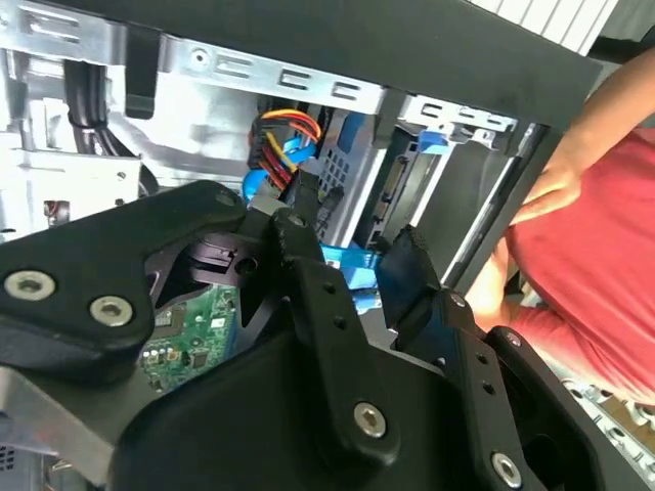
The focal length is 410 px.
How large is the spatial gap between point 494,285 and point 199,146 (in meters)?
0.46

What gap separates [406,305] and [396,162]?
10.5 cm

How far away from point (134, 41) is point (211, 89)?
0.19m

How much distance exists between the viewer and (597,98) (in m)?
0.55

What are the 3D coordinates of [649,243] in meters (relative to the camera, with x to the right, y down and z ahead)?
(0.515, 0.000, 0.638)

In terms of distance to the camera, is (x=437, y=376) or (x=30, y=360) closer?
(x=30, y=360)

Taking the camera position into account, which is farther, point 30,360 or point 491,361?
point 491,361

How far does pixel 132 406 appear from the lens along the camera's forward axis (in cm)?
6.2

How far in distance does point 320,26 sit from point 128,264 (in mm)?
100

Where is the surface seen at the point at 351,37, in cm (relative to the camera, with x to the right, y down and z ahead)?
(0.9, -7.1, 13.8)

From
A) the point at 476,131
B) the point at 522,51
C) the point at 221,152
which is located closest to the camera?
the point at 522,51

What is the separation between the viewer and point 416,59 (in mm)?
155

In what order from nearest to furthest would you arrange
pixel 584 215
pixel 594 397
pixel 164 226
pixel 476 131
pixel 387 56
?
pixel 164 226
pixel 387 56
pixel 476 131
pixel 584 215
pixel 594 397

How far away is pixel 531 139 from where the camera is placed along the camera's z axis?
8.93 inches

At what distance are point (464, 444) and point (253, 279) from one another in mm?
65

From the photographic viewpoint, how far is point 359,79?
15.0 cm

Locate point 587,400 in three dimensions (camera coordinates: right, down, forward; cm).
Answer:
(140.8, 84.2, 215.3)

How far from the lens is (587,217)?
71.5cm

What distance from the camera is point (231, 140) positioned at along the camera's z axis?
12.87 inches

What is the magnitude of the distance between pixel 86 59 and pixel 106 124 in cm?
4.8

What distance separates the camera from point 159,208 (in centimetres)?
9.1

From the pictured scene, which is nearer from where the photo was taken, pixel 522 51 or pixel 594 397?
pixel 522 51

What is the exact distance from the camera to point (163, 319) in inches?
14.85
